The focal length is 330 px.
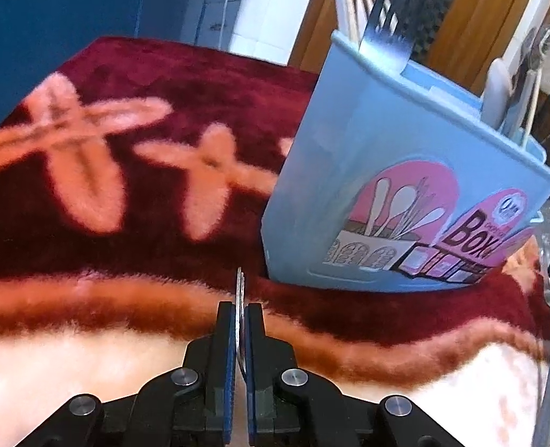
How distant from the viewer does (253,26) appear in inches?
51.90

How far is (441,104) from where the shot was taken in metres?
0.10

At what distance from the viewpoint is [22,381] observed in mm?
87

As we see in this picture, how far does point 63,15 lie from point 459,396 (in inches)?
29.97

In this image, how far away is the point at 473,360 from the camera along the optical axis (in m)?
0.17

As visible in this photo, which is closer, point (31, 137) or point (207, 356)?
point (207, 356)

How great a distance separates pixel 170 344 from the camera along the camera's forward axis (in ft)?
0.40

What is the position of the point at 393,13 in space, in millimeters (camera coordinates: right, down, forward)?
(56, -94, 120)

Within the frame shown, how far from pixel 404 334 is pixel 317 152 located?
0.11m

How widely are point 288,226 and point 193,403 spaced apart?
102 millimetres

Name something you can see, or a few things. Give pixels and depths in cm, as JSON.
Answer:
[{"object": "light blue utensil holder", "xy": [363, 181], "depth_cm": 12.4}, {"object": "plush red-and-peach blanket", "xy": [80, 181], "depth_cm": 16.3}]

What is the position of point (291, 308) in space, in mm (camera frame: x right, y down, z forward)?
(8, 41, 156)

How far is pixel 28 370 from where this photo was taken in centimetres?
9.1

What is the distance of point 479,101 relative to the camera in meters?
0.17

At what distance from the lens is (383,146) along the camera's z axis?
113 mm

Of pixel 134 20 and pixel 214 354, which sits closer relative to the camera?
pixel 214 354

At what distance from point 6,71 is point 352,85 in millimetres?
595

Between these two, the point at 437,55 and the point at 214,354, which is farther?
the point at 437,55
